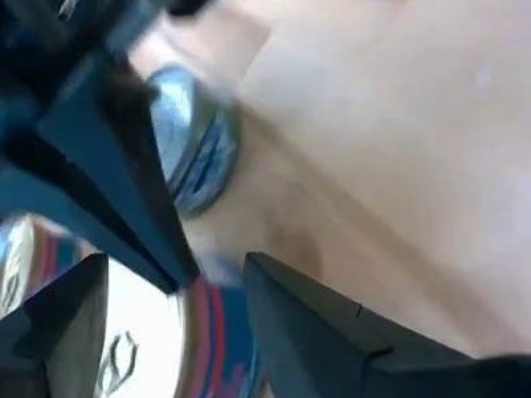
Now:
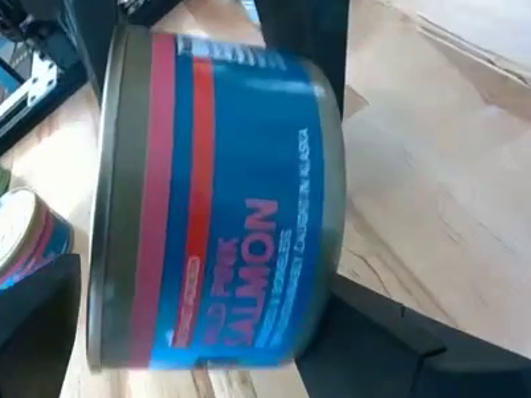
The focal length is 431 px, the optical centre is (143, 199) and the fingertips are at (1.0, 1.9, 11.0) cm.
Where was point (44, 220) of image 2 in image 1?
[46, 241]
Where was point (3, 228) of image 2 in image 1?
[19, 260]
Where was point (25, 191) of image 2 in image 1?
[25, 222]
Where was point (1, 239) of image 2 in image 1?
[19, 270]
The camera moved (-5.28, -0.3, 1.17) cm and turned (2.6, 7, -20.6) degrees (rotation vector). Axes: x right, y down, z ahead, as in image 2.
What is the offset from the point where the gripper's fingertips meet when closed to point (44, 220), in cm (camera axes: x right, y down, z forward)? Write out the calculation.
In image 1: (46, 241)
Lens distortion: small
Without the rotation = (46, 241) rotated by (-2.6, -7, 20.6) degrees = (-23, 214)
Disparity in x = -23 - 44 = -67 px
Pixels from centre = -23 - 143 = -166 px
Depth = (focal length * move right - pixels from centre * move ahead) / disparity = (431 * (-5.28) - (-166) * 1.17) / (-67) = (-2275.68 - (-194.22)) / (-67) = -2081.46 / (-67) = 31.1 cm
Right of the camera = (x - centre x) * depth / focal length = (44 - 143) * 31.1 / 431 = -7.1 cm
Down from the camera = (y - centre y) * depth / focal length = (220 - 199) * 31.1 / 431 = 1.5 cm
Offset = (right, down, depth) - fingertips = (-7.1, 1.5, 31.1) - (1.0, 1.9, 11.0) = (-8.1, -0.4, 20.1) cm
If I closed now, would that point be between the fingertips? no
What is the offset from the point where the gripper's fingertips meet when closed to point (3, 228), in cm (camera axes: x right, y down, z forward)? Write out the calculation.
In image 1: (19, 260)
Lens distortion: small
Without the rotation = (19, 260) rotated by (-2.6, -7, 20.6) degrees = (-58, 223)
Disparity in x = -58 - 3 = -61 px
Pixels from centre = -58 - 143 = -201 px
Depth = (focal length * move right - pixels from centre * move ahead) / disparity = (431 * (-5.28) - (-201) * 1.17) / (-61) = (-2275.68 - (-235.17)) / (-61) = -2040.51 / (-61) = 33.5 cm
Right of the camera = (x - centre x) * depth / focal length = (3 - 143) * 33.5 / 431 = -10.9 cm
Down from the camera = (y - centre y) * depth / focal length = (228 - 199) * 33.5 / 431 = 2.3 cm
Offset = (right, down, depth) - fingertips = (-10.9, 2.3, 33.5) - (1.0, 1.9, 11.0) = (-11.9, 0.4, 22.5) cm
If I closed now, would that point be between the fingertips? no
